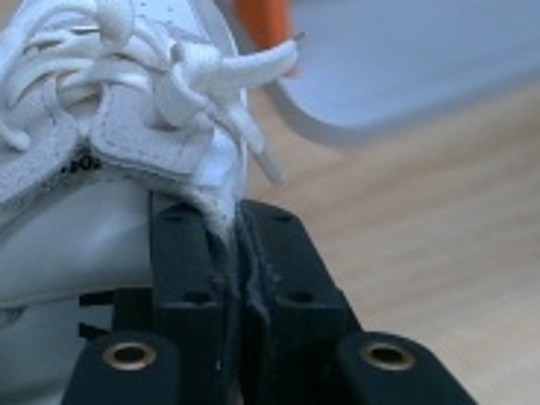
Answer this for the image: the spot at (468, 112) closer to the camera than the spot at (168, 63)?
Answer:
no
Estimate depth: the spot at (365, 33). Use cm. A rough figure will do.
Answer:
26 centimetres
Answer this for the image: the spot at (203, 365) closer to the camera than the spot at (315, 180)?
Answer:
yes
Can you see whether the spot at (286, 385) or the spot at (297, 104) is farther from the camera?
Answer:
the spot at (297, 104)
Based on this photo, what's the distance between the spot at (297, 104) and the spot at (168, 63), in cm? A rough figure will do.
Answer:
13 centimetres
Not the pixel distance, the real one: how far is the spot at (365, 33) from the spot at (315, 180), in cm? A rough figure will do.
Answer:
7 centimetres
